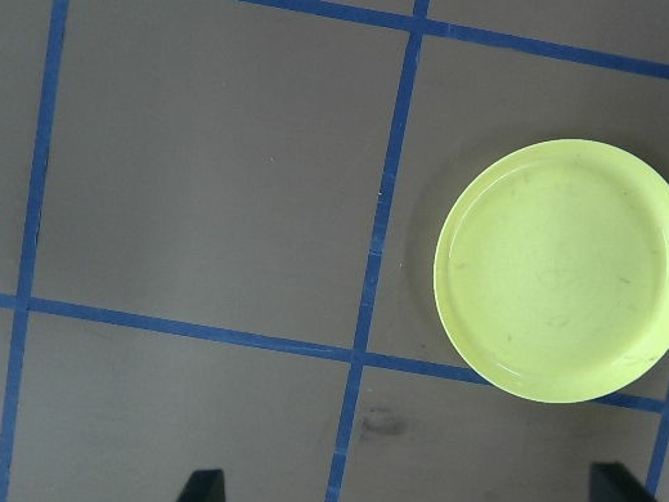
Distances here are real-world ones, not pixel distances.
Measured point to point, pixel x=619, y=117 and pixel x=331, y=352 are 261 millimetres apart.
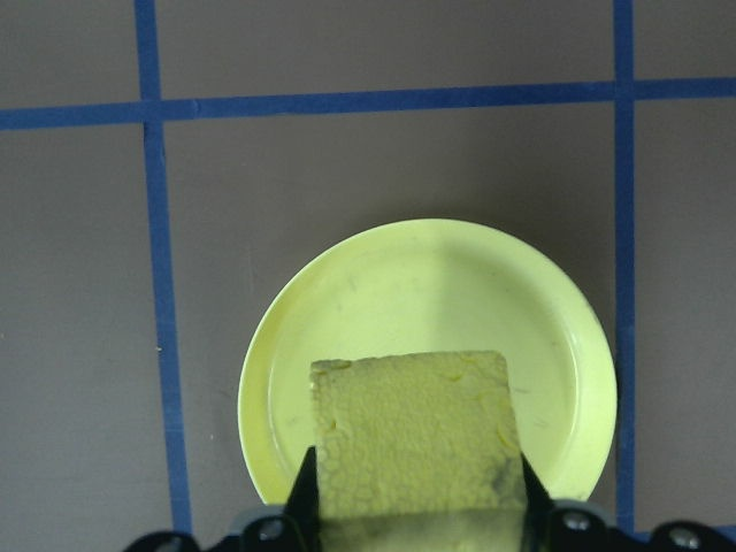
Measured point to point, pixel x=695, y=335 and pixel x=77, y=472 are 327 millimetres apart.
